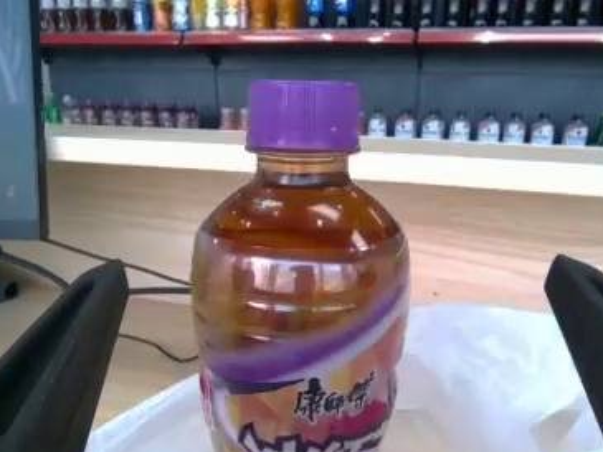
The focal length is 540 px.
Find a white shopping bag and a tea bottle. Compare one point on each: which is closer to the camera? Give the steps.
White shopping bag: at (521, 411), depth ~ 20.1 cm
Tea bottle: at (303, 330), depth ~ 12.2 cm
Comparison: 12.2 < 20.1
Answer: tea bottle
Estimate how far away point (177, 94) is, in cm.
200.4
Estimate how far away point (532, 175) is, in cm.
33.8
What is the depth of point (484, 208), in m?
0.44
